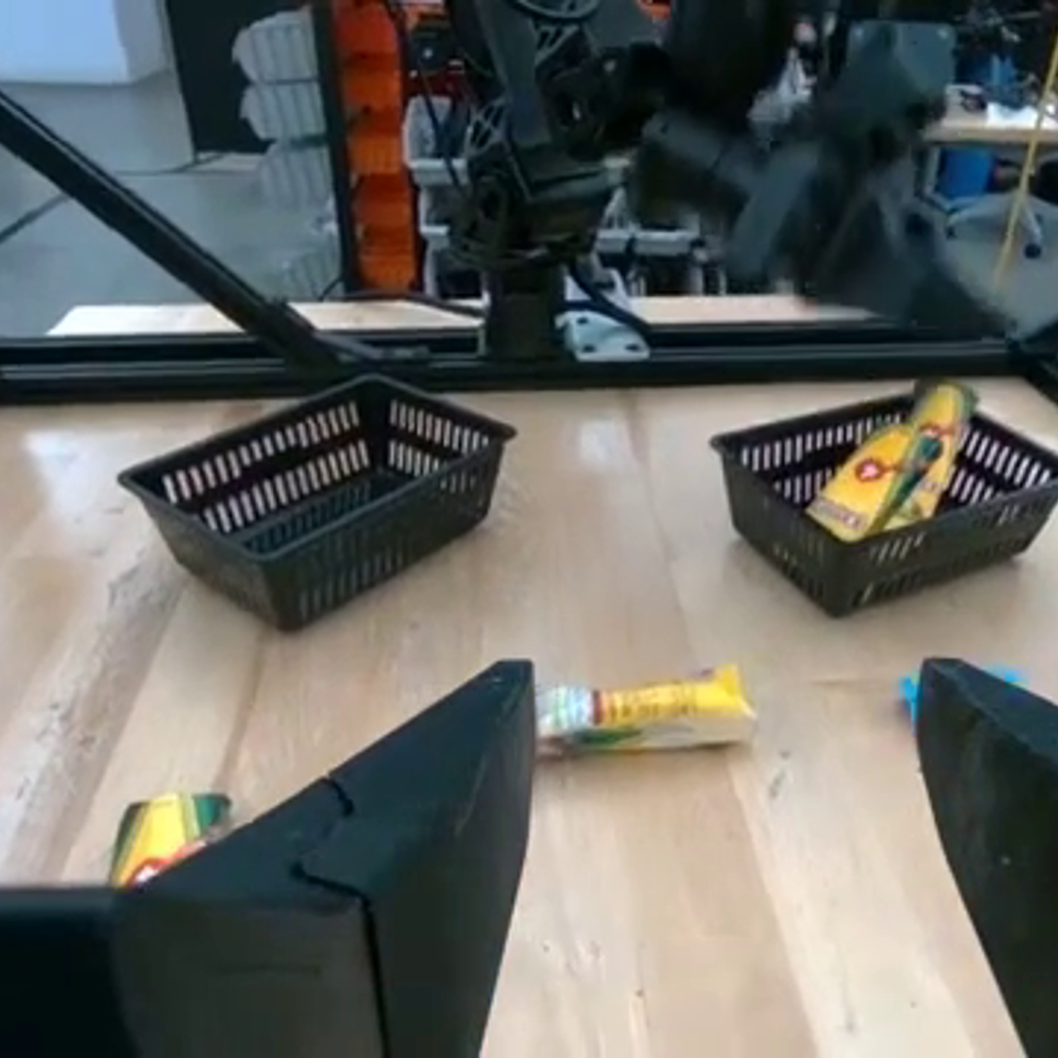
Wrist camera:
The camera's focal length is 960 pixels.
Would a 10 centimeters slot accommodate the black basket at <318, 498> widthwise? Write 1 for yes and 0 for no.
0
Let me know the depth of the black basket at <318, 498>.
51.4 centimeters.
